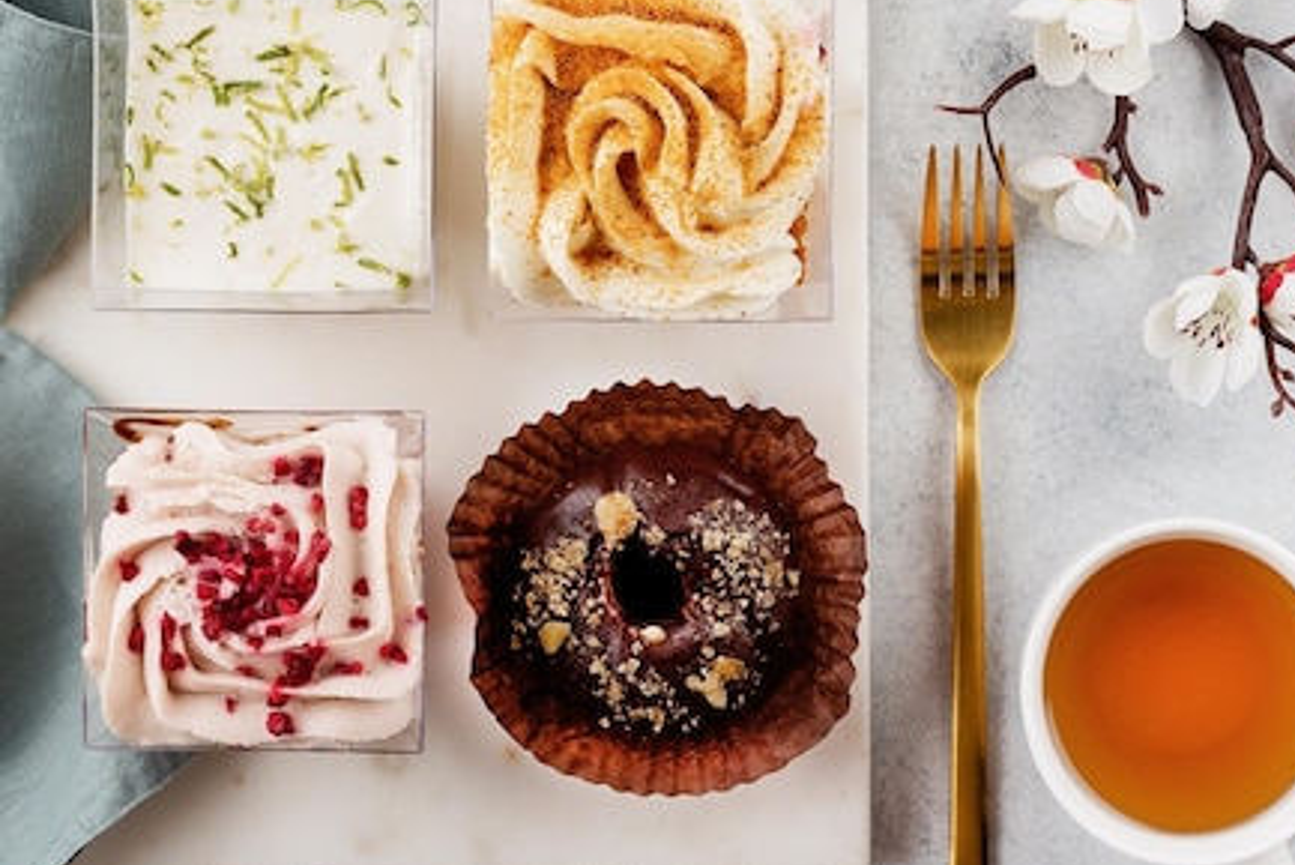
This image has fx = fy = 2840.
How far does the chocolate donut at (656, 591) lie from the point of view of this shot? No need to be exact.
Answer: 0.65 metres
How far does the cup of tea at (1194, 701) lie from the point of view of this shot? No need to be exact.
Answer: 0.67 metres
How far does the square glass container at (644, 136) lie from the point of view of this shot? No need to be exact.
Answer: 0.64 metres
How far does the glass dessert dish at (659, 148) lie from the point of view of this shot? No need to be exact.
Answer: 0.64 metres
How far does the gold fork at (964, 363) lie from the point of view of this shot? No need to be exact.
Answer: 0.69 metres
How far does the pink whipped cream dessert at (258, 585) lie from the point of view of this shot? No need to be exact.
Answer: 0.63 metres
